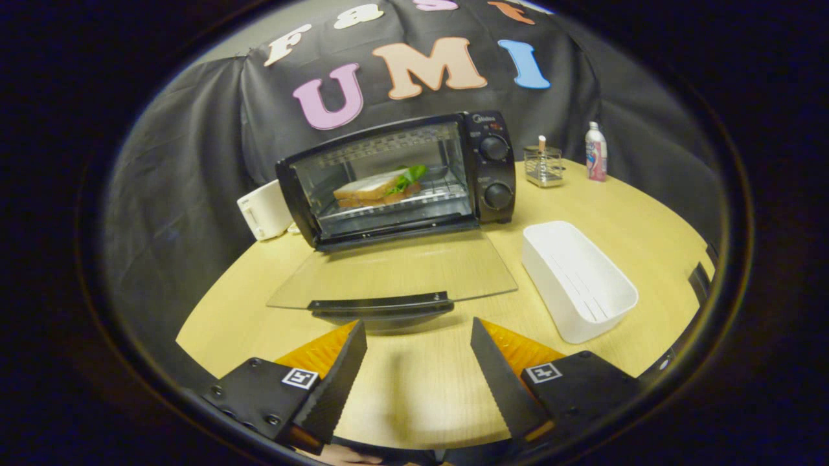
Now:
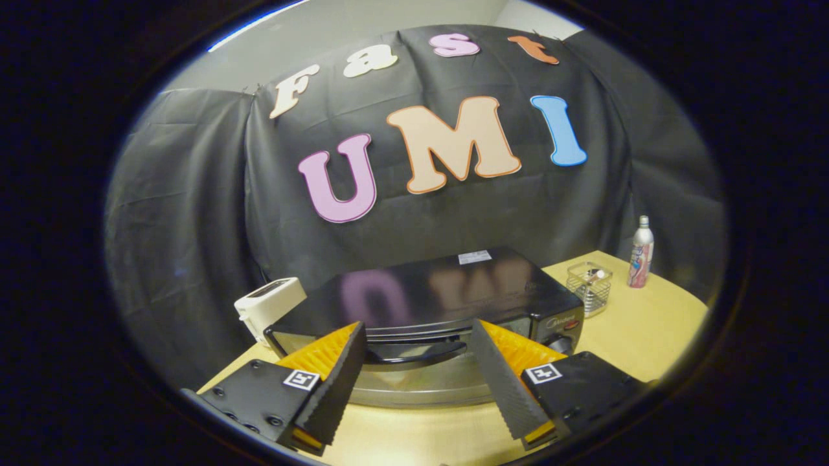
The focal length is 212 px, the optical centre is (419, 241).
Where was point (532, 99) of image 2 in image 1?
[500, 42]
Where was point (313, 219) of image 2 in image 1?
[305, 130]
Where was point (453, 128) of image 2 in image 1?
[428, 56]
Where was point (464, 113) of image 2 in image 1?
[438, 47]
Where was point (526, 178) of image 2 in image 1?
[492, 92]
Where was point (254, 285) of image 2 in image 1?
hidden
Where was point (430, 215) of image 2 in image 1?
[409, 114]
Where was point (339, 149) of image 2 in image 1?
[331, 75]
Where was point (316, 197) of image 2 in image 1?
[309, 113]
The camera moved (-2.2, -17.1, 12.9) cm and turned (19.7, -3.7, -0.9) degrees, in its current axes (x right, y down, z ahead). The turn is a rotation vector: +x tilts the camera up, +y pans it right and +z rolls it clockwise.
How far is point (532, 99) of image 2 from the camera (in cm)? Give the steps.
Match in image 1: (500, 42)
Lens distortion: too large to triangulate
Depth ≈ 47.8 cm
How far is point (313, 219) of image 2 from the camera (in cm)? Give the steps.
Match in image 1: (305, 130)
Lens distortion: too large to triangulate
Depth ≈ 71.2 cm
